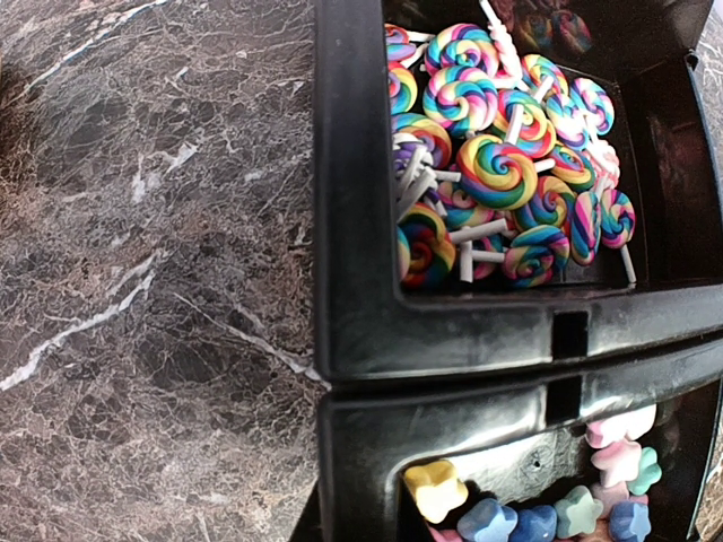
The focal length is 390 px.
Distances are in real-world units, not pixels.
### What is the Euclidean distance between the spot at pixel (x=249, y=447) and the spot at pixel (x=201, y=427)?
approx. 0.026 m

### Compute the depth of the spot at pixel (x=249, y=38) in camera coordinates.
approx. 0.200 m

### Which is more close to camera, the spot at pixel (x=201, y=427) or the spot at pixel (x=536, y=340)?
the spot at pixel (x=536, y=340)

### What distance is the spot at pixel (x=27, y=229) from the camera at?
approx. 0.168 m

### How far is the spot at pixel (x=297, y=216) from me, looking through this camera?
approx. 0.193 m

